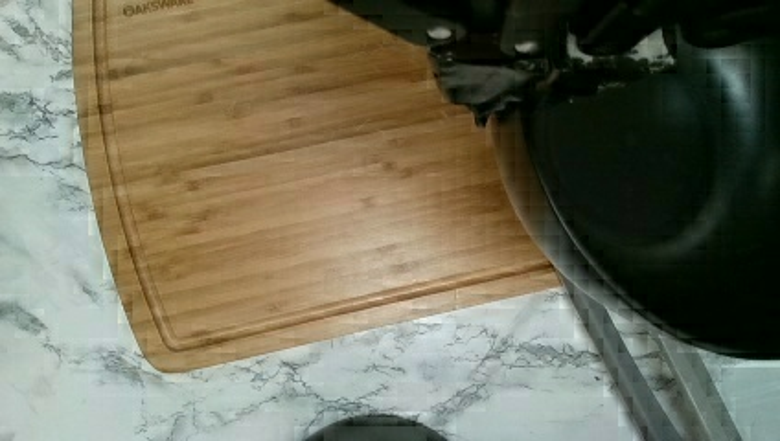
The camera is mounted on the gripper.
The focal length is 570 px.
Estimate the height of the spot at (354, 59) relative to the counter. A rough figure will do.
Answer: About 0.02 metres
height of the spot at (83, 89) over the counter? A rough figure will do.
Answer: About 0.02 metres
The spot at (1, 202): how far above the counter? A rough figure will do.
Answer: About 0.00 metres
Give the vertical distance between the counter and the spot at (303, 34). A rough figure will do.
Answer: About 0.02 metres
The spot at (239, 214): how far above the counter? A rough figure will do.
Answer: About 0.02 metres
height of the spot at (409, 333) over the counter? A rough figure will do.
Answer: About 0.00 metres
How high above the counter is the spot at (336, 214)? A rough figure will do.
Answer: About 0.02 metres
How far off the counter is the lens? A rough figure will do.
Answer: About 0.42 metres
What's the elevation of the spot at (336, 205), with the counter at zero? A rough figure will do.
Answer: About 0.02 metres
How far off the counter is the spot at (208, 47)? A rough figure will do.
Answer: About 0.02 metres
